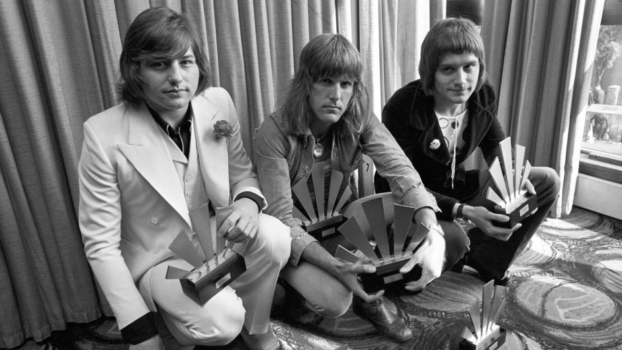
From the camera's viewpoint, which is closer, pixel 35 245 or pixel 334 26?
pixel 35 245

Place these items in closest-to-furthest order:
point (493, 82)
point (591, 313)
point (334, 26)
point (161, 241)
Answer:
point (161, 241) → point (591, 313) → point (334, 26) → point (493, 82)

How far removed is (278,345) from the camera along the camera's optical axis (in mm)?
1353

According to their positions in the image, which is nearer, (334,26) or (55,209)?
(55,209)

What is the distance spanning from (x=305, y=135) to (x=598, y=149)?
1.80 metres

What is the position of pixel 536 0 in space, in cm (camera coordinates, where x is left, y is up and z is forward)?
(-104, 81, 200)

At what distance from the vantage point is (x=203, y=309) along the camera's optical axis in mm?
1146

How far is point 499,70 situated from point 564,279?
42.8 inches

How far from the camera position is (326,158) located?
1.50 meters

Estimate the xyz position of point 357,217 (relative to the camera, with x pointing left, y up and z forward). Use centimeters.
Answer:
(-16, -15, 151)

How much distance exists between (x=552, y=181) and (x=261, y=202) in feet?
3.37

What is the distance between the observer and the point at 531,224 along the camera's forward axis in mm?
1545

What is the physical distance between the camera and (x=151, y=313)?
3.57 ft

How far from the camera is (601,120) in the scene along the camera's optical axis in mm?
2281

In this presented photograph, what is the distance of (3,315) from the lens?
1373mm

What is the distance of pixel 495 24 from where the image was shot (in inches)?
84.1

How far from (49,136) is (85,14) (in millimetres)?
391

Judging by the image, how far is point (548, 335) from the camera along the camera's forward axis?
4.45 ft

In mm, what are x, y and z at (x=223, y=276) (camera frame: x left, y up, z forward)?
(216, -250, 1070)

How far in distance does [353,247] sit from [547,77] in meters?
1.37

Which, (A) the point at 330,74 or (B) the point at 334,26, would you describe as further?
(B) the point at 334,26

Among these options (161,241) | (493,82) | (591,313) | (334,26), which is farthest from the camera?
(493,82)

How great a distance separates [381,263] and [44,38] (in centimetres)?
117
